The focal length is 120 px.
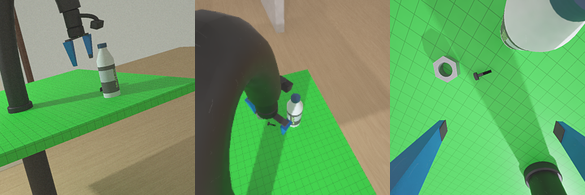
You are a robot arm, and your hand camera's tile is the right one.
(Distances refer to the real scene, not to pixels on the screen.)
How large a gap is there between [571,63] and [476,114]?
0.199 meters

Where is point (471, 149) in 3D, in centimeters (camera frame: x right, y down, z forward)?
(-3.8, 12.8, 29.6)

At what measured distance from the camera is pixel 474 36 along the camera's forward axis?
200 millimetres

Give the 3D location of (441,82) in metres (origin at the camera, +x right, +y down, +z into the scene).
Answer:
(-0.089, -0.030, 0.234)

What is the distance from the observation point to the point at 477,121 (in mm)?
264

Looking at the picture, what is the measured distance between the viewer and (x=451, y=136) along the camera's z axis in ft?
0.932

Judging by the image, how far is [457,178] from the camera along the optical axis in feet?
1.118

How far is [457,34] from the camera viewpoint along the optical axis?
0.200 m

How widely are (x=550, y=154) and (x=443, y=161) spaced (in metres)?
0.270

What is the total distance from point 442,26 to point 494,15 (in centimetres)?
8.6

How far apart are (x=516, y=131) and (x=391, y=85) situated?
275 millimetres

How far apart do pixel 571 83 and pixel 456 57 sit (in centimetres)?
21.4

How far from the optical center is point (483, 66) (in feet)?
0.714

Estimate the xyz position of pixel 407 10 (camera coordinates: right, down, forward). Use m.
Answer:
(-0.127, -0.137, 0.193)

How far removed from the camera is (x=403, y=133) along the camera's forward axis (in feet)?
0.952

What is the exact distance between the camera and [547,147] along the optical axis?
27.8cm

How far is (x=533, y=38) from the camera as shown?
0.076 m
